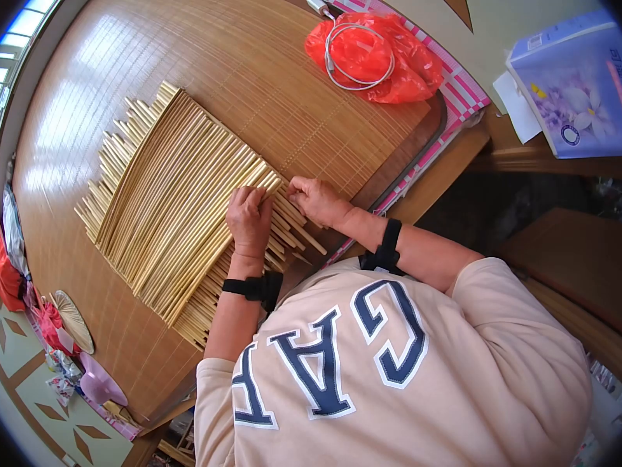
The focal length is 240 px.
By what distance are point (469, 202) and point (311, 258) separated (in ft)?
4.018

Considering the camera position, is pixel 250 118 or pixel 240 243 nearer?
pixel 240 243

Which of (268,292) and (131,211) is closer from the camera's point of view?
(268,292)

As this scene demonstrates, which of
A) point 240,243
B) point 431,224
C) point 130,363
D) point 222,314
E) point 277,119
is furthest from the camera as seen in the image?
point 431,224

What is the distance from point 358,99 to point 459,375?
0.446 m

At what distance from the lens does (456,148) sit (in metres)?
0.413

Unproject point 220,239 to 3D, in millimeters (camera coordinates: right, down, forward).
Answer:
(-178, 12, 448)

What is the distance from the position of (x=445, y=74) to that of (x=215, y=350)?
628 mm

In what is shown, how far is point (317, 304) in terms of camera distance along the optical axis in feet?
0.880

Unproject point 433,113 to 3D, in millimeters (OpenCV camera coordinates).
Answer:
(245, -240, 390)

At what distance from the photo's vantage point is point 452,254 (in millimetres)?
287

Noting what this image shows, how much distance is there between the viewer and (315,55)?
0.350 meters

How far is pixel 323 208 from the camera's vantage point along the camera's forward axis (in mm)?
360

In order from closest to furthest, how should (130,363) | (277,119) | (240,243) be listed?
(240,243)
(277,119)
(130,363)

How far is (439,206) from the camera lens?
4.158 feet

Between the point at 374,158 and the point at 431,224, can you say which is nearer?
the point at 374,158

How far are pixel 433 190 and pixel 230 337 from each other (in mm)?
451

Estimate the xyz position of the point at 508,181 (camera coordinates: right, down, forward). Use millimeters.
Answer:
(1149, -297, 1009)

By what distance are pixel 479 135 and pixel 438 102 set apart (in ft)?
0.420

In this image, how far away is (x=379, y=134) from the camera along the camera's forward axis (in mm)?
408

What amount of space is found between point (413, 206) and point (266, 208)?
28.3 cm

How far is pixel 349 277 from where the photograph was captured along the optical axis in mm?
309

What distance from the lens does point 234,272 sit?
1.178 feet
